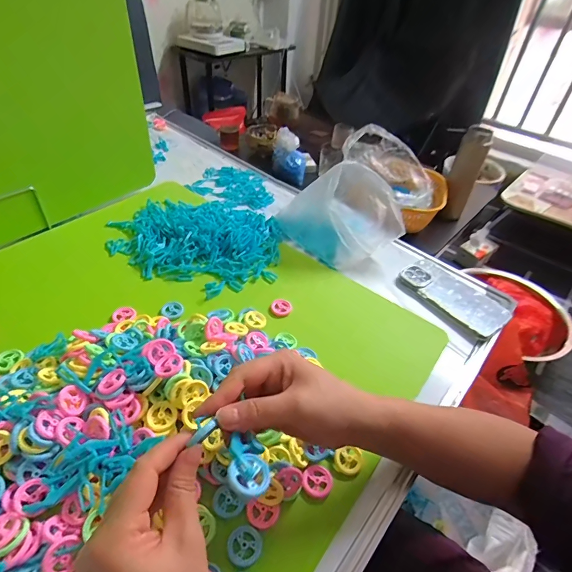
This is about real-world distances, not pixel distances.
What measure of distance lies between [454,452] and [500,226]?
1.246 meters

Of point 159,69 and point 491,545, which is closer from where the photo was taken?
point 491,545

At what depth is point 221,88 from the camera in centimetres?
150.8

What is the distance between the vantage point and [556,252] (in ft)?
4.315

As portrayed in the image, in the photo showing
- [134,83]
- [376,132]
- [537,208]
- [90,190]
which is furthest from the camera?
[537,208]

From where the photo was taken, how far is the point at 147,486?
0.770ft

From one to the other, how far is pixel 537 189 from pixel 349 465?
1364 mm

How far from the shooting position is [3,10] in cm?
56.2

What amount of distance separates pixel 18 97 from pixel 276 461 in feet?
2.297

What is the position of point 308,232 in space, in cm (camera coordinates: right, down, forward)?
(3.7, -8.8, 61.4)

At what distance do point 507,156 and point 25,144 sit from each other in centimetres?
155.2

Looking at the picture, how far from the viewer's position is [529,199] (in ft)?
4.272

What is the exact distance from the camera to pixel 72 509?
32.5 cm

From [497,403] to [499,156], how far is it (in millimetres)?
1021

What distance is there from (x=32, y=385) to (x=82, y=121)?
473mm

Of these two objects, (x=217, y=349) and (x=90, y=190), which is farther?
(x=90, y=190)

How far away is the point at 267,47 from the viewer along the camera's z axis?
1.552 meters

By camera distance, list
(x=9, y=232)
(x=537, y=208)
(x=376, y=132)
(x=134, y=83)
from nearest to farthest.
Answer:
1. (x=9, y=232)
2. (x=134, y=83)
3. (x=376, y=132)
4. (x=537, y=208)

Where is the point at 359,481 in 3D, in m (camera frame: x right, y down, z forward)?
(0.074, 0.196, 0.374)

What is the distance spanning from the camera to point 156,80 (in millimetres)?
1434

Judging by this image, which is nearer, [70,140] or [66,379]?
[66,379]

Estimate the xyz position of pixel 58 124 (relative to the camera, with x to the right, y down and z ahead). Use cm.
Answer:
(-39.4, -27.9, 64.3)

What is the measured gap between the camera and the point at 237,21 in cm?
155.8
